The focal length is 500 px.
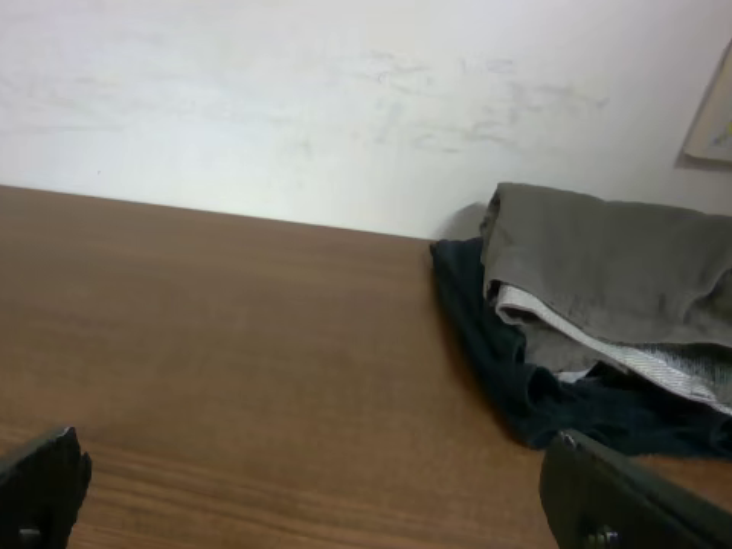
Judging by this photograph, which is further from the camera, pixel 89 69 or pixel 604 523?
pixel 89 69

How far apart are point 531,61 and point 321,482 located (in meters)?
0.466

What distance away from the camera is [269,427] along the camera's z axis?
323 mm

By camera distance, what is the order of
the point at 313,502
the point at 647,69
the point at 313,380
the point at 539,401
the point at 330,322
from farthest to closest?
the point at 647,69
the point at 330,322
the point at 313,380
the point at 539,401
the point at 313,502

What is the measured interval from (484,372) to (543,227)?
0.530 ft

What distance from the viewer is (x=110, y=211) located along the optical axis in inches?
23.06

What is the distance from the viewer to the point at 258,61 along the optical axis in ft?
1.769

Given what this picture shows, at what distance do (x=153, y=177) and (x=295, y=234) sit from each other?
0.656 feet

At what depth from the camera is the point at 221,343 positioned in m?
0.393

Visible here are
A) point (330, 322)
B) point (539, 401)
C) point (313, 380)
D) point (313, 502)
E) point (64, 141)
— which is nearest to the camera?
point (313, 502)

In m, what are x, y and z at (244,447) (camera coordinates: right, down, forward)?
(-0.077, 0.109, 0.305)

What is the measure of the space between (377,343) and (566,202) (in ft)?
0.802

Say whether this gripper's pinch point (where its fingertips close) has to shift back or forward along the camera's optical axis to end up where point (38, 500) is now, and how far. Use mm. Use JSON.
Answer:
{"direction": "back", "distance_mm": 20}

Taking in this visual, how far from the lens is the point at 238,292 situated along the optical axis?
46.5 cm

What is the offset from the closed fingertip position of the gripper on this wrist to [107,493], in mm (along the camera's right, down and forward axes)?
(-133, 87, 166)

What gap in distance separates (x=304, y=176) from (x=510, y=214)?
25.1 cm

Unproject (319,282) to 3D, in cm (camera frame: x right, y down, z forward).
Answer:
(-4.9, 0.9, 50.1)

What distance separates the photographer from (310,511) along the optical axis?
274mm

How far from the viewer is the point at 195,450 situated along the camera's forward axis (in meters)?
0.296

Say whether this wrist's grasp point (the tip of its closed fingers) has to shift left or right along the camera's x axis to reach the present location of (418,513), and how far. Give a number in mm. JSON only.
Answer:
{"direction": "right", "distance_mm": 40}

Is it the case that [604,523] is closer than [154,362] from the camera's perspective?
Yes

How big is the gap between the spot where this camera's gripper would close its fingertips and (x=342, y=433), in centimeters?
24.6

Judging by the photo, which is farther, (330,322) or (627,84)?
(627,84)

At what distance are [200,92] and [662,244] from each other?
1.632ft

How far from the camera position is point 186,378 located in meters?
0.351

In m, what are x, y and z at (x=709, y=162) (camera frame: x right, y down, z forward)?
(0.374, -0.123, 0.582)

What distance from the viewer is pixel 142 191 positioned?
61.3 centimetres
